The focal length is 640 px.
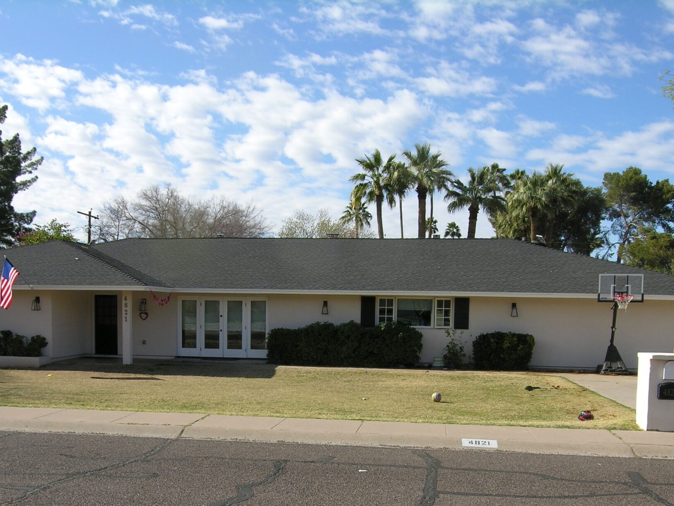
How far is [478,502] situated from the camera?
5945 mm

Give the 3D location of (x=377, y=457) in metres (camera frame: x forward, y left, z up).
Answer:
(7.62, -0.48, -2.42)

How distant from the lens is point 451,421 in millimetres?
9710

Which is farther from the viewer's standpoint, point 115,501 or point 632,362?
point 632,362

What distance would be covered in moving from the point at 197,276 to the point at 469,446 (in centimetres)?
1237

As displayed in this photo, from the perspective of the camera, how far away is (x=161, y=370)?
1639cm

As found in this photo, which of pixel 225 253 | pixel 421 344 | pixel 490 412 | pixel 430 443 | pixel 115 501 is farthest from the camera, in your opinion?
pixel 225 253

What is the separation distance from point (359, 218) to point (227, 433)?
1480 inches

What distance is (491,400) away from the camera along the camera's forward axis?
1228 cm

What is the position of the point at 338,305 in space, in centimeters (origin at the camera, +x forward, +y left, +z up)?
(1833, -4, -151)

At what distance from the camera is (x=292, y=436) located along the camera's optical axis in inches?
337

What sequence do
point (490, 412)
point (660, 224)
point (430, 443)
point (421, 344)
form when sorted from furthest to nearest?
point (660, 224), point (421, 344), point (490, 412), point (430, 443)

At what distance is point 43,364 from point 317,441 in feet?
38.4

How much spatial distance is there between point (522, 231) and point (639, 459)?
112 ft

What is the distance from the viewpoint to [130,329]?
17.7 meters

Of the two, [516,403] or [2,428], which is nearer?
[2,428]

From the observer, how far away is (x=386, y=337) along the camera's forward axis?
17.5 meters

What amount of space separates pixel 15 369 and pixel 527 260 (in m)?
15.1

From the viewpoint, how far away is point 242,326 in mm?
18749

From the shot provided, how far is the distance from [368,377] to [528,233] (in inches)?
1121

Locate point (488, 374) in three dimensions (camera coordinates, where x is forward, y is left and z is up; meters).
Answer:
(16.03, -3.75, -3.02)

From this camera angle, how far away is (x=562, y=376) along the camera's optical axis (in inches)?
633

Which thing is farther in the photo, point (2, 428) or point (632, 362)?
point (632, 362)
